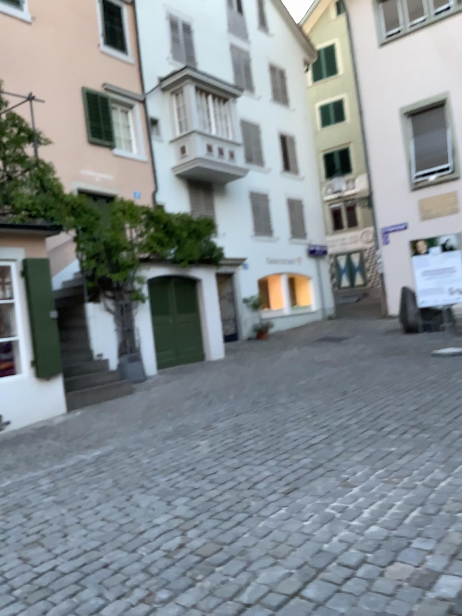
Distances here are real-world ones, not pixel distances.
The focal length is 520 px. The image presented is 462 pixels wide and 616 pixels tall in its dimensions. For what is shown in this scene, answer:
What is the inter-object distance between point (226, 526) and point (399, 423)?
236cm

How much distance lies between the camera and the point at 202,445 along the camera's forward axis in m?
4.94

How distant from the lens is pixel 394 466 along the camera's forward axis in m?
3.84

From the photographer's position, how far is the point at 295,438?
488 cm

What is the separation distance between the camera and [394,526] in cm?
290

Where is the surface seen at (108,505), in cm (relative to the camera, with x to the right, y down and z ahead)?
(-88, 147, 374)

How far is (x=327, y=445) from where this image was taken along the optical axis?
14.9 ft

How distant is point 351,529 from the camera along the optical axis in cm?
293

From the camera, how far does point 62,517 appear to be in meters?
3.64

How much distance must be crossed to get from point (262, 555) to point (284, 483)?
1.02 meters

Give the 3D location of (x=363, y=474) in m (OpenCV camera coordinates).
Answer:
(0.97, 1.26, 3.77)

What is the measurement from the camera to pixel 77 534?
332 cm

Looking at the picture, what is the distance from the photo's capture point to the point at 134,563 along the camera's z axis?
2.83 m

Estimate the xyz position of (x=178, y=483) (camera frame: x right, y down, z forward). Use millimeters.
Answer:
(-399, 1403, 3982)
